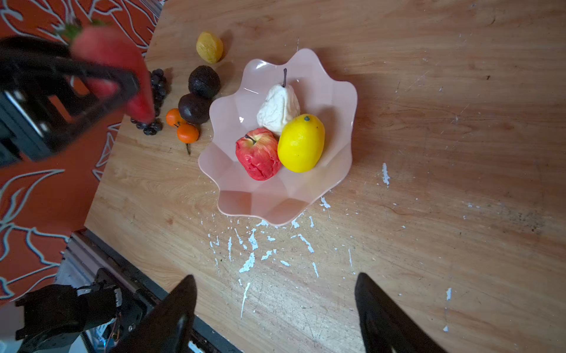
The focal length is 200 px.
When grasped by the same hand, would the lemon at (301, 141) stick out less far from the fingers than the shallow pink scalloped fruit bowl at (274, 200)?
Answer:
yes
Which one would leave less free room on a small plate if set down on it, the lemon or the shallow pink scalloped fruit bowl at (274, 200)?
Answer:
the shallow pink scalloped fruit bowl
